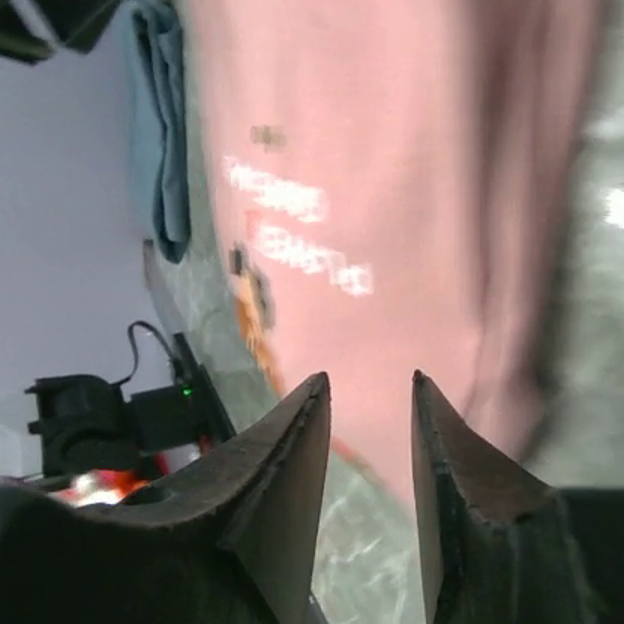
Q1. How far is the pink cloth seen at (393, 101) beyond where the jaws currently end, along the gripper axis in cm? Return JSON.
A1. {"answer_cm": 6.7}

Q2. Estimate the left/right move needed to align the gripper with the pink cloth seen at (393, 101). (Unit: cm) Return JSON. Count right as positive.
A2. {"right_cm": 0.6}

